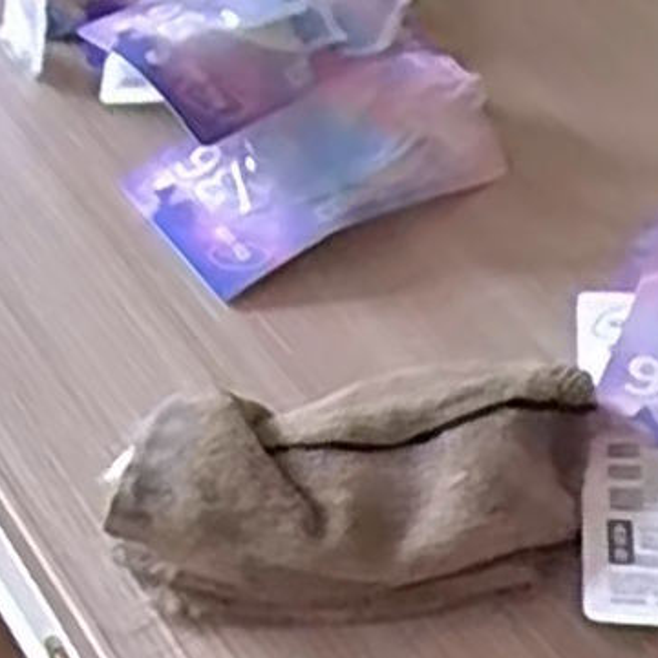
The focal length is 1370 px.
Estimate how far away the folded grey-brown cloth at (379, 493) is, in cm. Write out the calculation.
Opposite edges: (103, 527), (582, 471)
Physical size ~ 16.4 cm
Size in pixels = sqrt((582 - 103)**2 + (527 - 471)**2) = 482 px
Distance from the camera = focal length * physical size / size in pixels = 1370 * 16.4 / 482 = 46.6 cm
